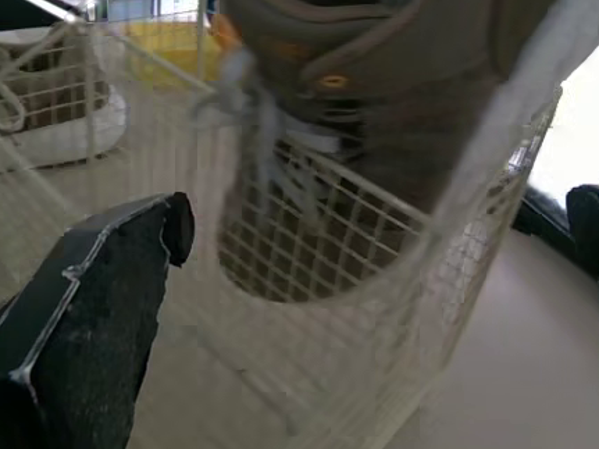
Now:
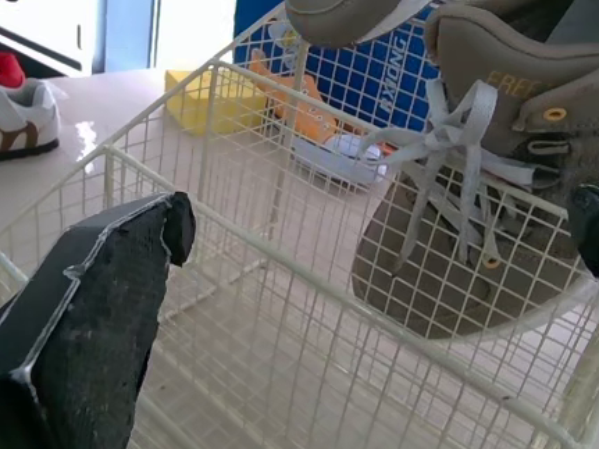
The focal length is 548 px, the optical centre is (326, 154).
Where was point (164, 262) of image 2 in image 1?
on the gripper
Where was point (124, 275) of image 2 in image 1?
on the gripper
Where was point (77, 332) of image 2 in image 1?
on the gripper
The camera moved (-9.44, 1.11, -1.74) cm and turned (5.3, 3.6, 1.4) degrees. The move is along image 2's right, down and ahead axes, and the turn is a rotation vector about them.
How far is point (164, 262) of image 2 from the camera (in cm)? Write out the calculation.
Match in image 1: it moves with the camera, so can't triangulate
Depth ≈ 9.7 cm
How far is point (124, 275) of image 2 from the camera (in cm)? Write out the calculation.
Match in image 1: it moves with the camera, so can't triangulate
Depth ≈ 7.8 cm
